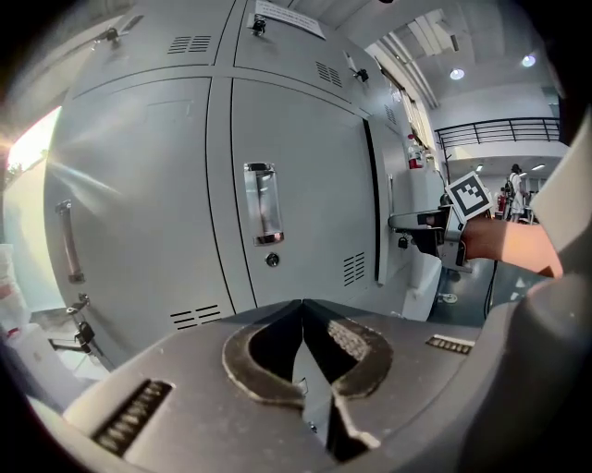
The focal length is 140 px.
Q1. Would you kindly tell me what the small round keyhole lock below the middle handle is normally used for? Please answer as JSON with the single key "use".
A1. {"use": "locking and unlocking the door with a key"}

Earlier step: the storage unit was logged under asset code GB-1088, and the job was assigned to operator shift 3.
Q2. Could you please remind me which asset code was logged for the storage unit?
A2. GB-1088

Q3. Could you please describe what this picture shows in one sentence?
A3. A wide-angle view from above a dark gripper shows a large grey metal cabinet with several doors, while a person's arm and another device with a square marker appear on the right of a bright indoor space.

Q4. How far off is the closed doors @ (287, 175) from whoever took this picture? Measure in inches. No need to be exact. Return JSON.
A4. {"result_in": 8}

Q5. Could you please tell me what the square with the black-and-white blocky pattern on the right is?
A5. A printed visual marker tag

